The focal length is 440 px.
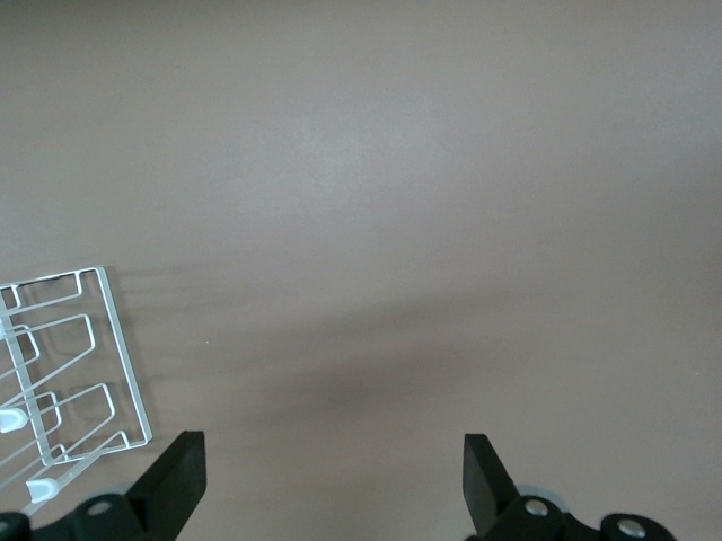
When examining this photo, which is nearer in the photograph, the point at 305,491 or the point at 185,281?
the point at 185,281

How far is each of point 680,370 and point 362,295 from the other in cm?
40.6

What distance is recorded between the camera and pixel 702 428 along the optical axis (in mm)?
548

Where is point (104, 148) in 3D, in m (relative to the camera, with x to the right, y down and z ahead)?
(-0.300, -0.147, 0.500)

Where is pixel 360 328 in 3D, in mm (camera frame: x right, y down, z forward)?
(-5, 64, 529)

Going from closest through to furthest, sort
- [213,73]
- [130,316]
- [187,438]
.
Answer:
[187,438], [213,73], [130,316]

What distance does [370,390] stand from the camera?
21.22 inches

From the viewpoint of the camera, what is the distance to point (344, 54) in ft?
1.599

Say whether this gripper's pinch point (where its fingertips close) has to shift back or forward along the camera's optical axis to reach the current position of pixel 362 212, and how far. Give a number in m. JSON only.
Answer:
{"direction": "forward", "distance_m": 0.347}

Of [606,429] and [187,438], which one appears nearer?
[187,438]

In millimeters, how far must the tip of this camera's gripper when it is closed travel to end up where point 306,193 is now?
382

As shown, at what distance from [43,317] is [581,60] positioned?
2.294 feet

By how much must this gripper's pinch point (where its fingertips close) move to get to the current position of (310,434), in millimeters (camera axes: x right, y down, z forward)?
(-57, 137, 382)

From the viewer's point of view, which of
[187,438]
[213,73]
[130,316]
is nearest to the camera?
[187,438]

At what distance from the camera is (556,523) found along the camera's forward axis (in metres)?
0.098

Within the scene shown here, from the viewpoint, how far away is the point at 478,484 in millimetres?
129

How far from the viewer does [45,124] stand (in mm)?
496

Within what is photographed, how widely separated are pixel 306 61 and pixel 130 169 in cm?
23.8

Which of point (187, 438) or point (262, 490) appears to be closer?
point (187, 438)

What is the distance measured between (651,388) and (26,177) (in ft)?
2.605

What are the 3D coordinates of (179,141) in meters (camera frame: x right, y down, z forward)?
(-0.212, -0.154, 0.499)

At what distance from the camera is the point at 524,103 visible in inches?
19.49

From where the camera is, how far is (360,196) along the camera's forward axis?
1.668 feet

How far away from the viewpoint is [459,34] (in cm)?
48.5

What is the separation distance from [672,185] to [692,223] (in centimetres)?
5.2

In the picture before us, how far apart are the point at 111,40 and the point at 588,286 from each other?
0.620 m

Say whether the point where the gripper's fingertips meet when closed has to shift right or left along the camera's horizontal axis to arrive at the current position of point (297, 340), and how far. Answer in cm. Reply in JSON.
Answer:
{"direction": "left", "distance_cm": 7.1}
